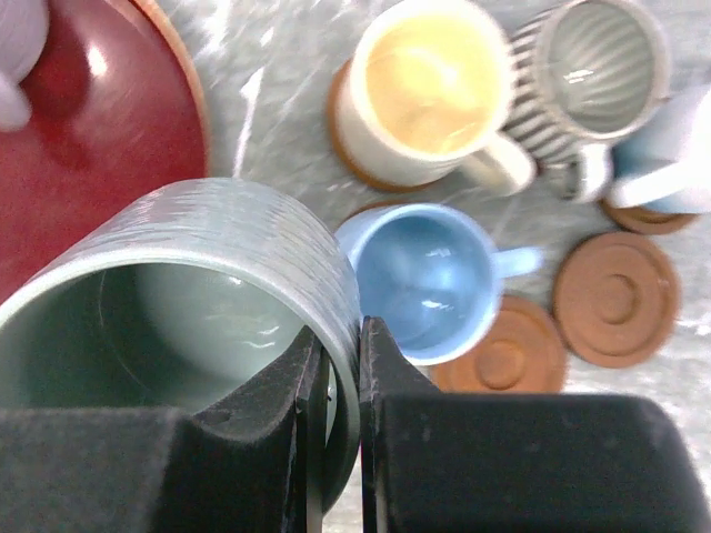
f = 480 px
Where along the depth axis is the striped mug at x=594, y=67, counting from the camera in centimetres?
31.2
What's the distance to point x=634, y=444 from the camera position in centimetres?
3.2
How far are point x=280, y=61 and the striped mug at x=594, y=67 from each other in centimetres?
21.6
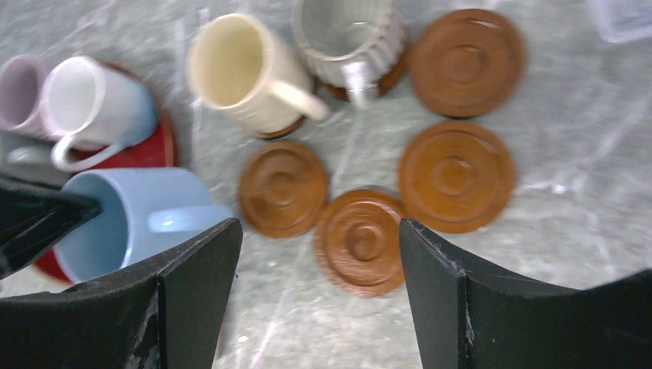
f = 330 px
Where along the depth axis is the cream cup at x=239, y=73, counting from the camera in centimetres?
36.6
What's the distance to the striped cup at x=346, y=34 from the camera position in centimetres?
35.9
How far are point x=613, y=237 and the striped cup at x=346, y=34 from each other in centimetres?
32.0
